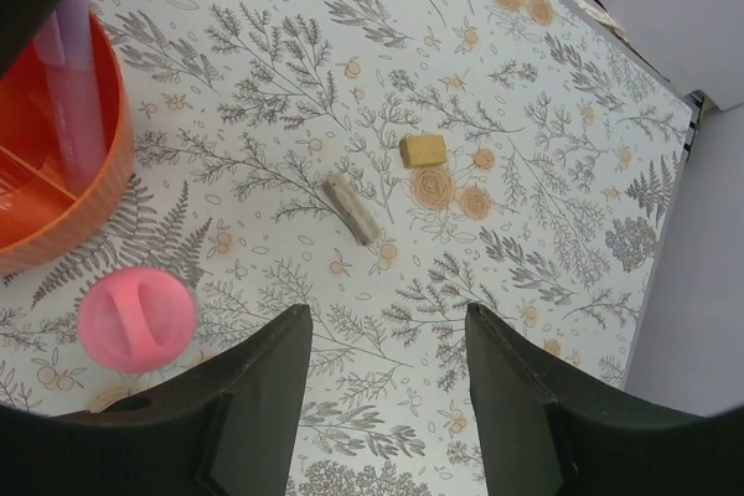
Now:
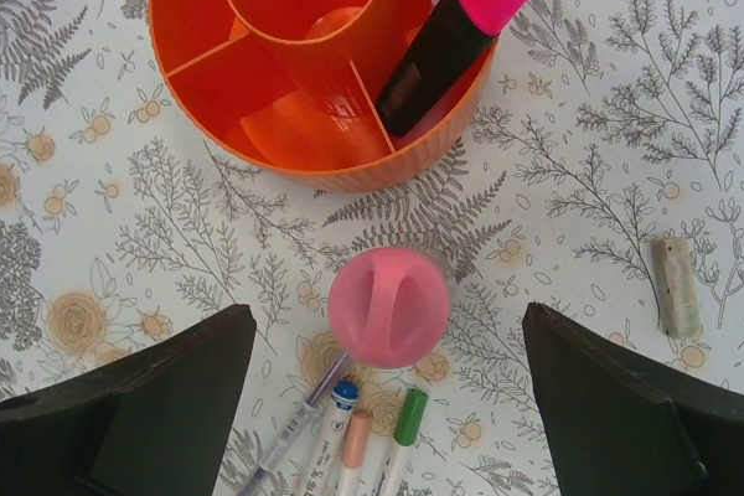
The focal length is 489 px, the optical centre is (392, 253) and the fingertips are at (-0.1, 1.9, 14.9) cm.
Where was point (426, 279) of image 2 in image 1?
[157, 279]
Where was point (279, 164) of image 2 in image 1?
out of view
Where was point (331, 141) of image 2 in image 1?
out of view
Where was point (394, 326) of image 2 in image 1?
[152, 326]
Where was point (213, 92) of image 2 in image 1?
out of view
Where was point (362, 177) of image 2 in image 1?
[46, 243]
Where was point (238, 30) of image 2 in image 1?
out of view
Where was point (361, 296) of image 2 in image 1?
[110, 320]
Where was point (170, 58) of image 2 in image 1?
out of view
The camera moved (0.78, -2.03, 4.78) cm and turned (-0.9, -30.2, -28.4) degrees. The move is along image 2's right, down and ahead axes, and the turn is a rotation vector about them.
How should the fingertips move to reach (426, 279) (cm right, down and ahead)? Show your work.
In image 1: (157, 279)
Lens distortion: small
Without the rotation = (157, 279) rotated by (0.9, 30.2, 28.4) degrees = (437, 225)
Disparity in y = 225 - 279 = -54 px
Pixels from centre = 225 - 253 = -28 px
Depth = (focal length * move down - pixels from centre * move ahead) / disparity = (489 * (-2.03) - (-28) * 4.78) / (-54) = (-992.67 - (-133.84)) / (-54) = -858.83 / (-54) = 15.9 cm
Right of the camera = (x - centre x) * depth / focal length = (426 - 392) * 15.9 / 489 = 1.1 cm
Down from the camera = (y - centre y) * depth / focal length = (279 - 253) * 15.9 / 489 = 0.8 cm
From the fingertips = (right, down, depth) - fingertips = (1.1, 0.8, 15.9) - (-0.1, 1.9, 14.9) = (1.2, -1.1, 1.0) cm
Between the fingers? maybe
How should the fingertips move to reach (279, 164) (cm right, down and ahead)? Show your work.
In image 1: out of view, so can't triangulate
Depth by eye ≈ 26.7 cm
Right of the camera = (x - centre x) * depth / focal length = (279 - 392) * 26.7 / 489 = -6.2 cm
Down from the camera = (y - centre y) * depth / focal length = (164 - 253) * 26.7 / 489 = -4.9 cm
From the fingertips = (right, down, depth) - fingertips = (-6.2, -4.9, 26.7) - (-0.1, 1.9, 14.9) = (-6.1, -6.8, 11.8) cm
Between the fingers? no
